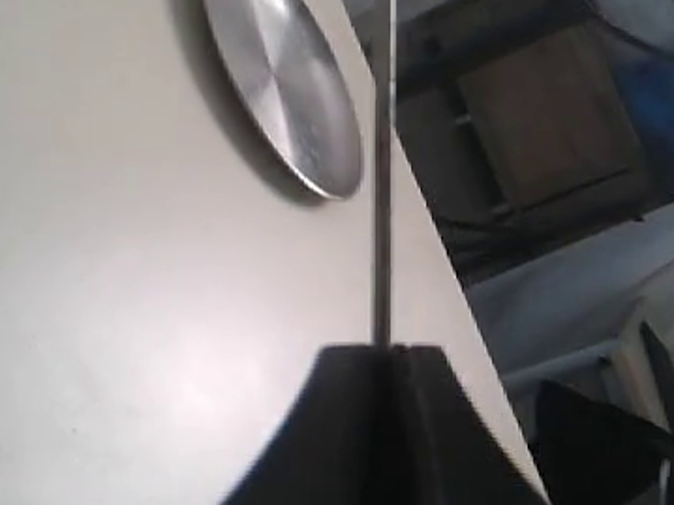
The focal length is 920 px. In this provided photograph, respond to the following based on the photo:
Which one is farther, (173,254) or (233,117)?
(233,117)

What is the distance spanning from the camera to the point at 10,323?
1.126 ft

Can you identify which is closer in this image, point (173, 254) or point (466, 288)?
point (173, 254)

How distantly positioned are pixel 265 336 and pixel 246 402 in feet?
0.157

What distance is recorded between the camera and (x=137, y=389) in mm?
393

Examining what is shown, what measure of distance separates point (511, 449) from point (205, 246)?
0.427m

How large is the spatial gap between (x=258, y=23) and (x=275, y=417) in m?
0.288

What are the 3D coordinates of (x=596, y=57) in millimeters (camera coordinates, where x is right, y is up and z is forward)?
(975, 732, 3389)

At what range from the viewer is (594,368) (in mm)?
1796

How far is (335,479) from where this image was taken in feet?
0.279

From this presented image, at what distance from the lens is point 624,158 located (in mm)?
3434

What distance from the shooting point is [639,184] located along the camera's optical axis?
3.439m

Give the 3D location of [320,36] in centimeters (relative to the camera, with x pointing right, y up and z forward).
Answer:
(-1.3, 16.7, 70.6)

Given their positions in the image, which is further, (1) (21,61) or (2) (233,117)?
(2) (233,117)

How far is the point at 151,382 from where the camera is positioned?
0.401 m

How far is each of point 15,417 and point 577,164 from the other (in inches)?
131.53

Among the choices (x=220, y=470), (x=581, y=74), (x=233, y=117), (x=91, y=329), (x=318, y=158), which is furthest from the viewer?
(x=581, y=74)

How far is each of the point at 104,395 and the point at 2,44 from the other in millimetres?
153

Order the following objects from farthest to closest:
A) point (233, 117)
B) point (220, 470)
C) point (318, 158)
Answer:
point (318, 158) > point (233, 117) > point (220, 470)

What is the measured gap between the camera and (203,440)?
0.421 meters

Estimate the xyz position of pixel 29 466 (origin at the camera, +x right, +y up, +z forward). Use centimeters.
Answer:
(-10.4, -7.2, 32.9)

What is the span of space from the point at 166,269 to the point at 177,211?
0.126 feet

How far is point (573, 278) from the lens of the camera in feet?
6.771
